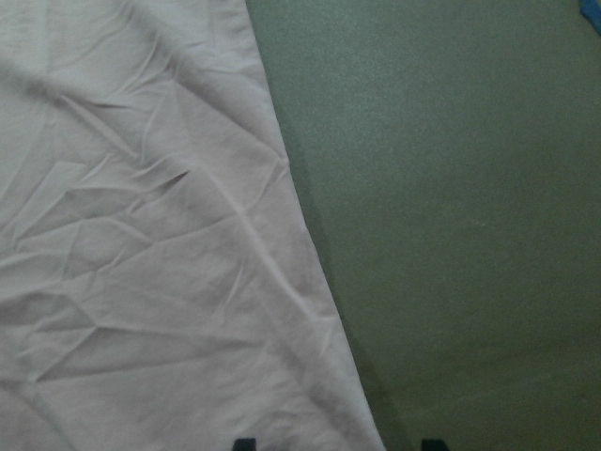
In this image, the depth of the spot at (315, 116) is roughly 203 millimetres.
The spot at (79, 340) has a depth from the camera of 181 millimetres.
The z-distance from the camera to the spot at (331, 112) is 203 millimetres.
The spot at (499, 46) has a depth from the camera of 205 millimetres.
Measured from the camera, the farther of the spot at (201, 29) and the spot at (249, 250) is the spot at (201, 29).
Straight-line distance, the spot at (315, 116) to the spot at (201, 29): 81 millimetres.
The spot at (383, 265) appears at a camera distance of 177 millimetres.
Between the spot at (499, 46) and the spot at (383, 265), the distance is 120 millimetres.
